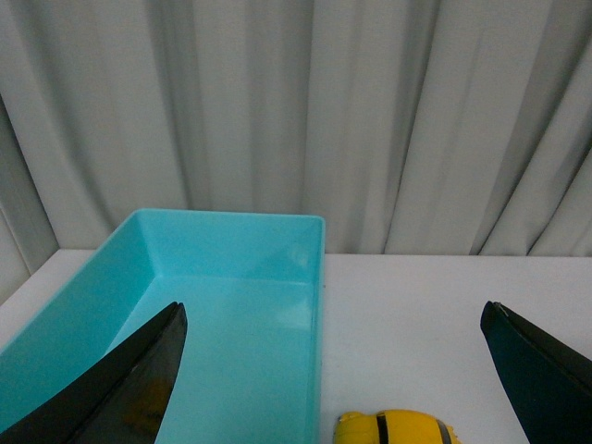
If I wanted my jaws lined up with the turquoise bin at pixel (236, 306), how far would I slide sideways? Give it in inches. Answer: 3.2 inches to the left
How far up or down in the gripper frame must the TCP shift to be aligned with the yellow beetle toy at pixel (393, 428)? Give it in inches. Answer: 8.2 inches down
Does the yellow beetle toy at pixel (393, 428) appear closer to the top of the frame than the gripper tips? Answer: no
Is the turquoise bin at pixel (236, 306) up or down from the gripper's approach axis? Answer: down
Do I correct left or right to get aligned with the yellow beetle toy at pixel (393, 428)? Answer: right
